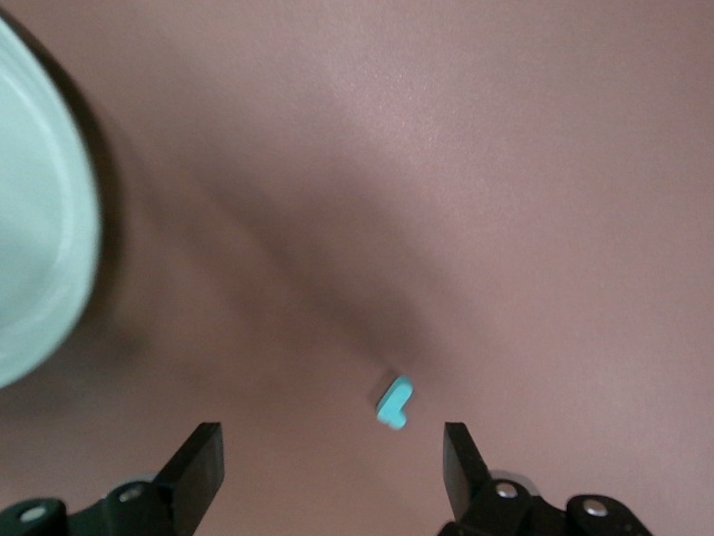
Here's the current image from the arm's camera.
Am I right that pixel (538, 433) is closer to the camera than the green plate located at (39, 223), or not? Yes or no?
No
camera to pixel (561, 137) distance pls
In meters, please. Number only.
0.203
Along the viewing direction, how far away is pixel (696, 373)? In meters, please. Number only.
0.241
